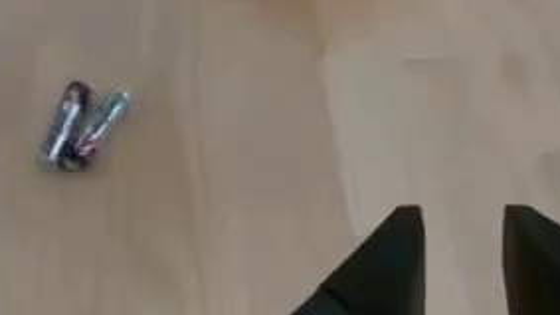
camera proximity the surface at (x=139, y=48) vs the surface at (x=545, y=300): the surface at (x=545, y=300)
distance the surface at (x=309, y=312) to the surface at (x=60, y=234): 0.23 m
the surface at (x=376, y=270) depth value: 0.08 m
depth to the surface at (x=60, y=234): 0.28 m
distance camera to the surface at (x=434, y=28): 0.37 m
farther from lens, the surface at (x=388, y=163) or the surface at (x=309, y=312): the surface at (x=388, y=163)
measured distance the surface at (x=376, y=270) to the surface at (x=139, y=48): 0.27 m
